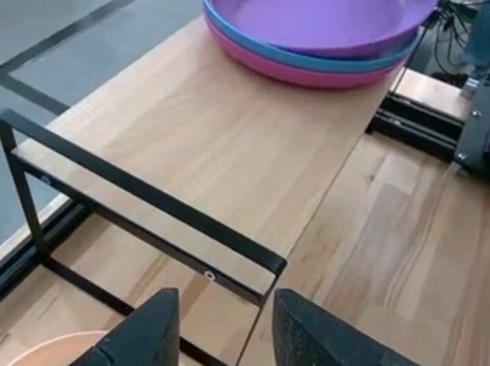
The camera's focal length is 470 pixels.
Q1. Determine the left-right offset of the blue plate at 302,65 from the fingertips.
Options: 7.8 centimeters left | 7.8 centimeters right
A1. 7.8 centimeters right

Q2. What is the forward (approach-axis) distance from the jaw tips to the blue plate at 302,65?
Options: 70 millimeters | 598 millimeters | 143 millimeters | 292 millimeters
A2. 292 millimeters

